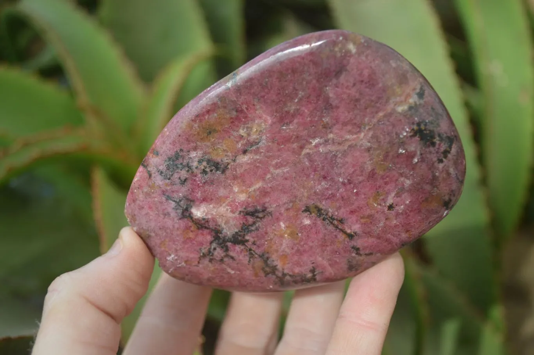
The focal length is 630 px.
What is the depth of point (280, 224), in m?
0.195
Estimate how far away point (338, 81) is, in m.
0.186
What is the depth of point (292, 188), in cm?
19.4
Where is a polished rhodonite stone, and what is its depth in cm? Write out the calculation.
Position in the image: (299, 169)
Endpoints: (136, 228), (446, 113)
Size in the image = √((446 - 136)² + (228 - 113)²) = 331 px
Physical size ≈ 10.0 cm
Distance = focal length · physical size / size in the image = 630 · 10.0 / 331 = 19.0 cm
